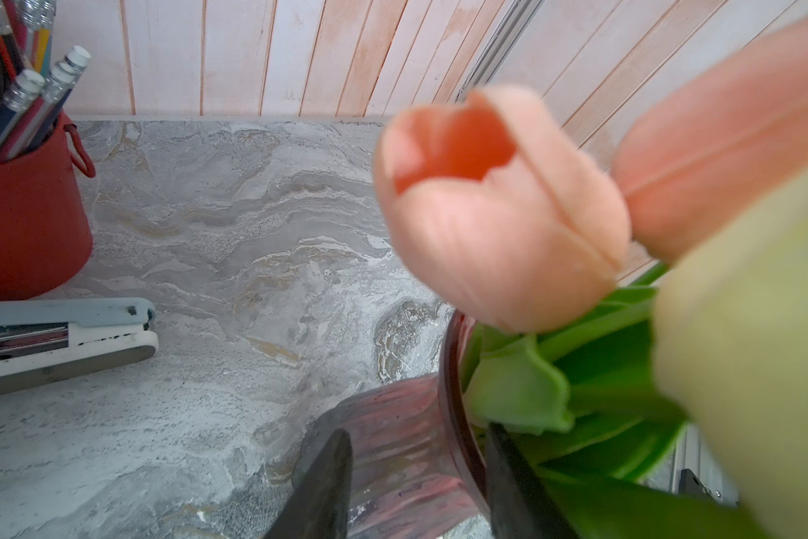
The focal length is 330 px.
1. gripper pushed 30 cm where it points... still short of the red pencil cup? Yes or no?
No.
2. The red pencil cup sideways from the fingers: how far in cm?
left 24.4
